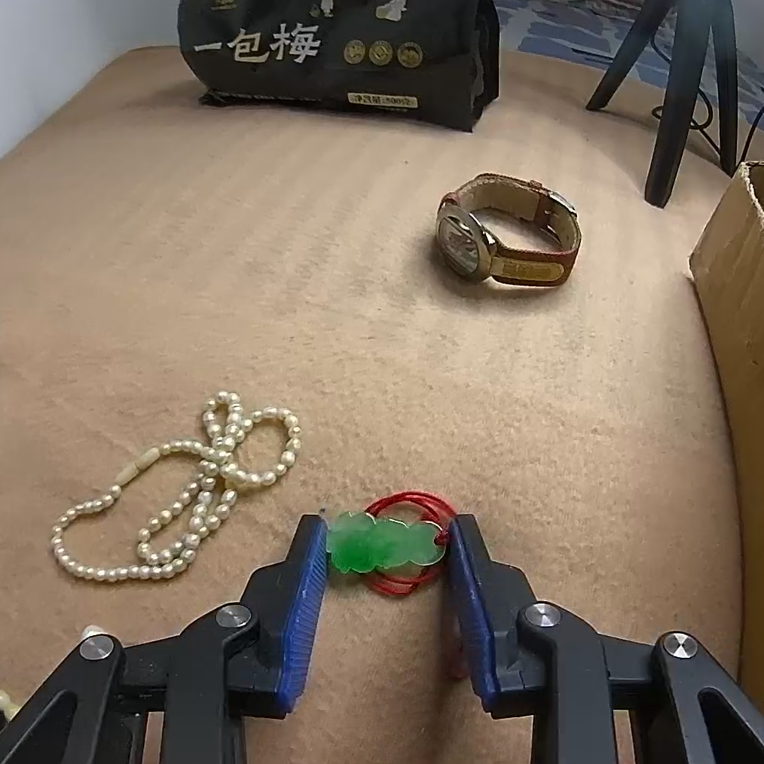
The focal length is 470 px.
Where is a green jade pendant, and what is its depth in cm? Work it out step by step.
Location: (361, 542)
Endpoints: (386, 517), (386, 568)
Span in the image = 568 - 517 = 51 px
Physical span ≈ 1.3 cm
Distance = focal length × physical span / span in the image = 470 × 1.3 / 51 = 12.0 cm
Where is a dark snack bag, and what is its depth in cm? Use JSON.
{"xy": [352, 11], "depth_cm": 20.4}
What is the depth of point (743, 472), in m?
0.12
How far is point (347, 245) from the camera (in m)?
0.18
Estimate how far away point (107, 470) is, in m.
0.14
